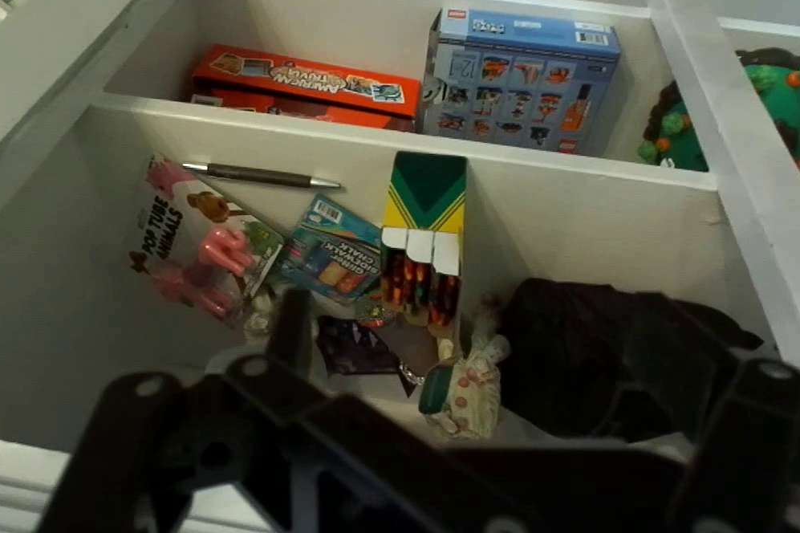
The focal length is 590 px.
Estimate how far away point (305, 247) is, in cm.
52.8
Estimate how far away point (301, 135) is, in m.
0.471
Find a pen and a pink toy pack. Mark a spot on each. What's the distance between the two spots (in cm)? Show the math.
Pen: at (250, 174), depth ≈ 50.0 cm
Pink toy pack: at (204, 249), depth ≈ 52.9 cm
Gap in the image plane ≈ 7.9 cm
Depth gap = 52.9 - 50.0 = 2.9 cm
Total distance = √(gap in the image plane² + depth gap²) = √(7.9² + 2.9²) = 8.4 cm
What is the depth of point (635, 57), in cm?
66.9
